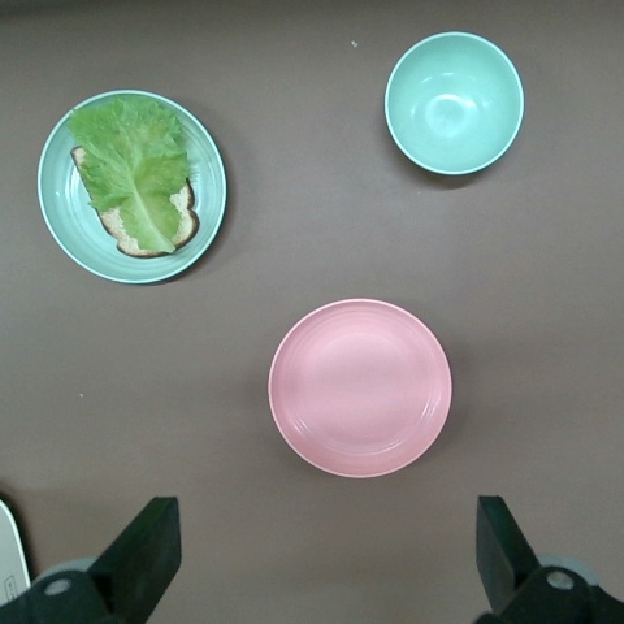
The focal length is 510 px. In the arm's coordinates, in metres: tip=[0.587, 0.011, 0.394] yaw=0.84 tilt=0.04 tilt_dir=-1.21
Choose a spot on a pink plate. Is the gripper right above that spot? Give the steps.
Pink plate: at (360, 388)
Where the gripper would land: (360, 328)
Error right in the image ≈ 0.000 m
Error up in the image ≈ -0.067 m
Image right, in the arm's axes = (cos(yaw), sin(yaw)) = (cos(0.84), sin(0.84)) = (0.667, 0.745)
Image up, in the arm's axes = (-sin(yaw), cos(yaw)) = (-0.745, 0.667)
Move = error right × image right + error up × image up = 0.000 × (0.667, 0.745) + (-0.067) × (-0.745, 0.667) = (0.050, -0.045) m
Target = tip + move = (0.587, 0.011) + (0.050, -0.045) = (0.637, -0.034) m
Distance to move = √(0.050² + (-0.045)²) = 0.067 m
Lined up (within 0.02 m)? 0.067 ≥ 0.02, so no
